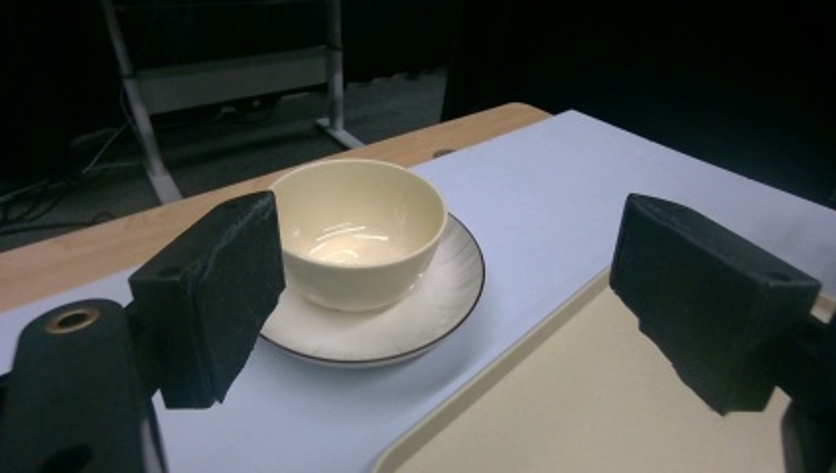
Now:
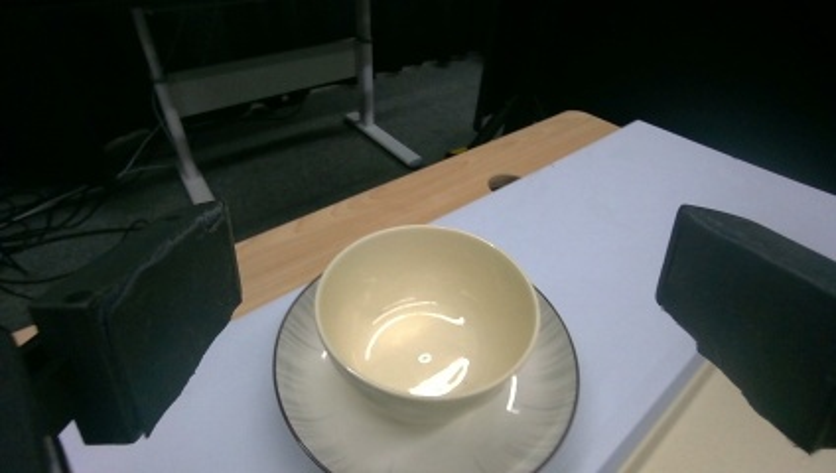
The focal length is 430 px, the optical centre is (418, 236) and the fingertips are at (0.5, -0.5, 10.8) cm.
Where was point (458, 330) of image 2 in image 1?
[384, 243]
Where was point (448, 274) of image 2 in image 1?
[377, 200]
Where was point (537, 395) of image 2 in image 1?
[450, 299]
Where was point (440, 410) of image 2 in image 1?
[366, 292]
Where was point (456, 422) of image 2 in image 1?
[381, 317]
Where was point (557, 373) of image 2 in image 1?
[467, 282]
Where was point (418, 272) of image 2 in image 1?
[352, 199]
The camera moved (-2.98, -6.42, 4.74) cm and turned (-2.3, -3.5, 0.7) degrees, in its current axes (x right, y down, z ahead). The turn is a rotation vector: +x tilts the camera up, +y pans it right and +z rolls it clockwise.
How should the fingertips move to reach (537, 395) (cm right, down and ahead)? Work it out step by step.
Same point in image 1: (450, 299)
Lens distortion: small
Without the rotation = (450, 299) rotated by (2.3, 3.5, -0.7) degrees = (477, 281)
Disparity in y = 281 - 395 = -114 px
Pixels from centre = 281 - 236 = 45 px
Depth = (focal length × move down - pixels from centre × move ahead) / disparity = (430 × (-6.42) - 45 × 4.74) / (-114) = (-2760.6 - 213.3) / (-114) = -2973.9 / (-114) = 26.1 cm
Right of the camera = (x - centre x) × depth / focal length = (537 - 418) × 26.1 / 430 = 7.2 cm
Down from the camera = (y - centre y) × depth / focal length = (395 - 236) × 26.1 / 430 = 9.7 cm
From the fingertips = (right, down, depth) - fingertips = (7.2, 9.7, 26.1) - (0.5, -0.5, 10.8) = (6.7, 10.2, 15.3) cm
If I closed now, would that point be between the fingertips? no
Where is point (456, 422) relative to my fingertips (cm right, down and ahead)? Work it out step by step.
Same point in image 1: (381, 317)
Lens distortion: small
Without the rotation = (381, 317) rotated by (2.3, 3.5, -0.7) degrees = (408, 299)
Disparity in y = 299 - 422 = -123 px
Pixels from centre = 299 - 236 = 63 px
Depth = (focal length × move down - pixels from centre × move ahead) / disparity = (430 × (-6.42) - 63 × 4.74) / (-123) = (-2760.6 - 298.62) / (-123) = -3059.22 / (-123) = 24.9 cm
Right of the camera = (x - centre x) × depth / focal length = (456 - 418) × 24.9 / 430 = 2.2 cm
Down from the camera = (y - centre y) × depth / focal length = (422 - 236) × 24.9 / 430 = 10.8 cm
From the fingertips = (right, down, depth) - fingertips = (2.2, 10.8, 24.9) - (0.5, -0.5, 10.8) = (1.7, 11.3, 14.1) cm
If I closed now, would that point be between the fingertips? no
